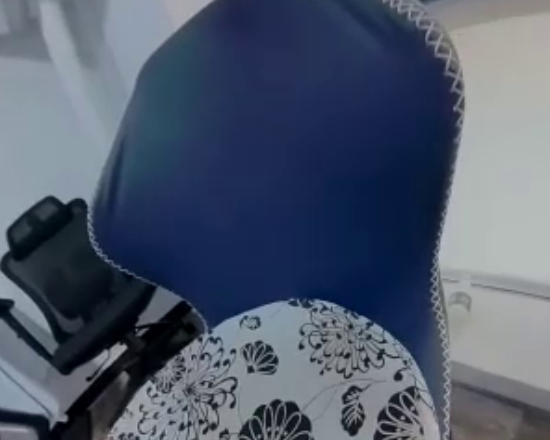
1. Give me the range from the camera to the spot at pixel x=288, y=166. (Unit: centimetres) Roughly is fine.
26 cm
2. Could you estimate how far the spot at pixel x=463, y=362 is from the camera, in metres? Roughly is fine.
0.48 m
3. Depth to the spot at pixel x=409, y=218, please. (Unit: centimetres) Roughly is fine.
21 cm
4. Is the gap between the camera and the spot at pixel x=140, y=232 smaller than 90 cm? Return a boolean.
true
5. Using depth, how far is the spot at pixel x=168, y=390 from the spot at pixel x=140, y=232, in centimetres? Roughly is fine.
21 cm
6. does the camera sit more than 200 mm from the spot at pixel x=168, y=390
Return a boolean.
true
